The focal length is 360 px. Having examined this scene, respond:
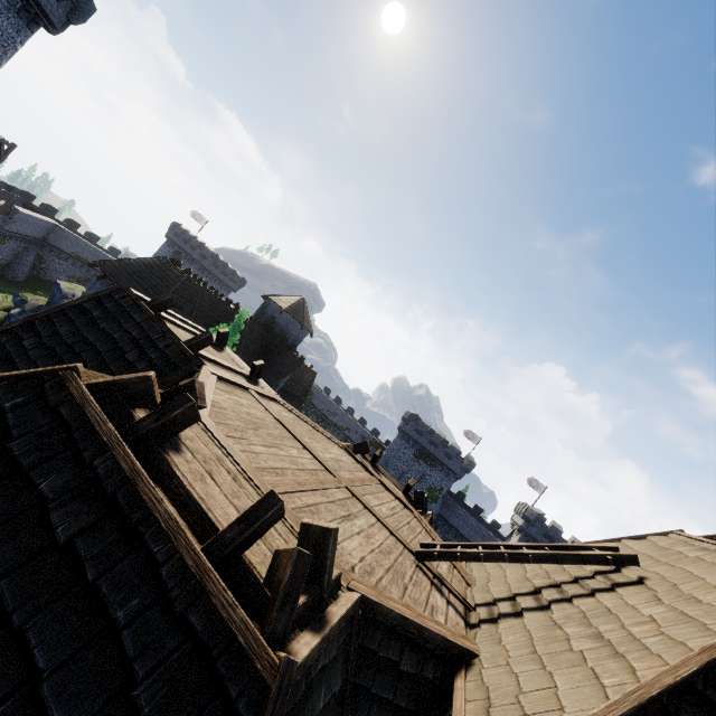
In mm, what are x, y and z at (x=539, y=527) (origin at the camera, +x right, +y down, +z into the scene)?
(22391, 20876, 44094)

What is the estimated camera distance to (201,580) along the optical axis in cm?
218

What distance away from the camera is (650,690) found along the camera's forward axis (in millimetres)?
2701

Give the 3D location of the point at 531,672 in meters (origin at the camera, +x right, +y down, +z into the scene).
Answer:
(1.65, 2.98, 3.39)

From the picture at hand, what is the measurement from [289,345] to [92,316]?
28.4 metres

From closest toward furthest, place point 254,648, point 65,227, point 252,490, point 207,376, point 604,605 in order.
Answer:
point 254,648, point 252,490, point 604,605, point 207,376, point 65,227

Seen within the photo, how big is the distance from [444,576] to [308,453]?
3112mm

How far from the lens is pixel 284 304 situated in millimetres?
34438

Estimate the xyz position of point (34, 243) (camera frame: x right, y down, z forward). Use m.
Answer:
(-40.54, -14.35, 44.81)

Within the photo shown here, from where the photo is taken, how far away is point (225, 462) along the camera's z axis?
3.81 metres

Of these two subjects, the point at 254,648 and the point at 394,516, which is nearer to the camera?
the point at 254,648

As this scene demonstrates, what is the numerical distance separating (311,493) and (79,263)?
6035cm

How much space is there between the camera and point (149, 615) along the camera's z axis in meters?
2.06

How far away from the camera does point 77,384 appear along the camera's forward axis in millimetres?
3018

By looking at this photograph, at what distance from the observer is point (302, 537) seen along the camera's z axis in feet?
9.65

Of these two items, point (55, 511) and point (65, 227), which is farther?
point (65, 227)

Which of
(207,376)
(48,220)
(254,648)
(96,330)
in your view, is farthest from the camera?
(48,220)

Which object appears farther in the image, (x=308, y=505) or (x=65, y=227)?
(x=65, y=227)

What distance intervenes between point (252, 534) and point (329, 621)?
866mm

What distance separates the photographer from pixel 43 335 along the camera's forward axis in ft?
21.2

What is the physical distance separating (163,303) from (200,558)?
675 centimetres

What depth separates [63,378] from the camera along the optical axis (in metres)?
3.03

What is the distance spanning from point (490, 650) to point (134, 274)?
88.1ft
